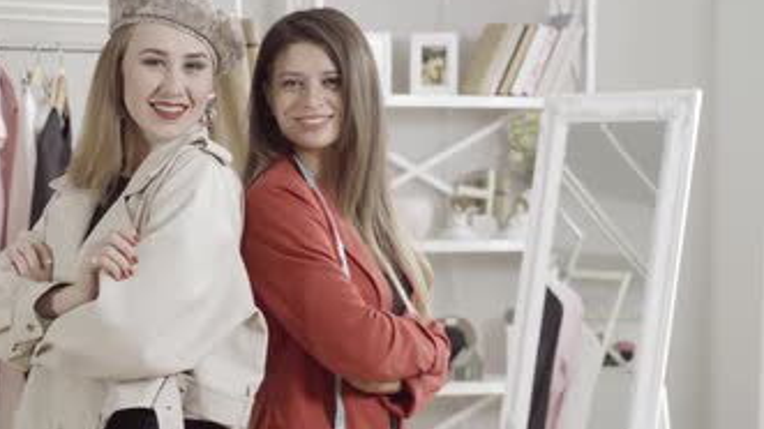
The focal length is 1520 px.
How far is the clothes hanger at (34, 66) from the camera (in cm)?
382.0
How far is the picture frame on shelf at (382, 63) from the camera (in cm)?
418.8
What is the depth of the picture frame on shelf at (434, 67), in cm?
426.6
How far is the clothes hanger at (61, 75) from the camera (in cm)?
369.5
